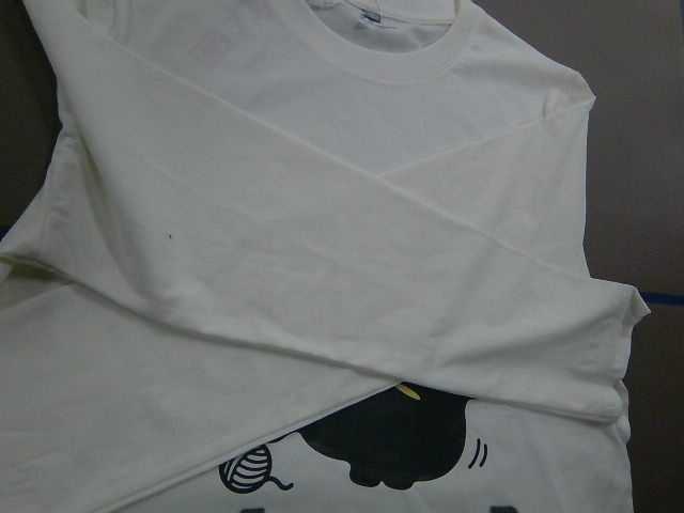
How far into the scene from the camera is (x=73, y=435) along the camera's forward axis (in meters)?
0.263

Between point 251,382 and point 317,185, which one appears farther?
point 317,185

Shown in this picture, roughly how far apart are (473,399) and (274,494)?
0.159m

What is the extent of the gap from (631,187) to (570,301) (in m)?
0.156

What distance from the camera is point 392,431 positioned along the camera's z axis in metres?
0.338

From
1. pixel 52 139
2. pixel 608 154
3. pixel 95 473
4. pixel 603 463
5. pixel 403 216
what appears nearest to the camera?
pixel 95 473

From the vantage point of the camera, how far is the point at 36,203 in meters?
0.277

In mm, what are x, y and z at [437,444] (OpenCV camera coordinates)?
(67, 130, 350)

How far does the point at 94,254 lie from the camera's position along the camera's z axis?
28.4 cm

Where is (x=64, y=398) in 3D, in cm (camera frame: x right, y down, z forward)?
(-14.9, 7.4, 26.5)

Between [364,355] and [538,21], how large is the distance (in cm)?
36.7

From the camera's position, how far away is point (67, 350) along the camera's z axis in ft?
0.886

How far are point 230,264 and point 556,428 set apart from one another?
0.934ft

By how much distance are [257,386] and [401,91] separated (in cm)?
25.0

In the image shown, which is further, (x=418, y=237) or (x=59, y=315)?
(x=418, y=237)

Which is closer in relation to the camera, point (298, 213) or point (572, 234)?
point (298, 213)

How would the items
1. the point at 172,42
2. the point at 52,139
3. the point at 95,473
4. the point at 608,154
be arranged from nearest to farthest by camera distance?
the point at 95,473, the point at 52,139, the point at 172,42, the point at 608,154

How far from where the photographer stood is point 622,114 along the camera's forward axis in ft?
1.650

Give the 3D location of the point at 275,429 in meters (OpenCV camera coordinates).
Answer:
(-0.042, 0.105, 0.307)

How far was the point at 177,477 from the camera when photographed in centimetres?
28.0

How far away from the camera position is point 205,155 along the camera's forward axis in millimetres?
320

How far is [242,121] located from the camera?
1.100 ft

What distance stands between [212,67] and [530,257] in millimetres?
287
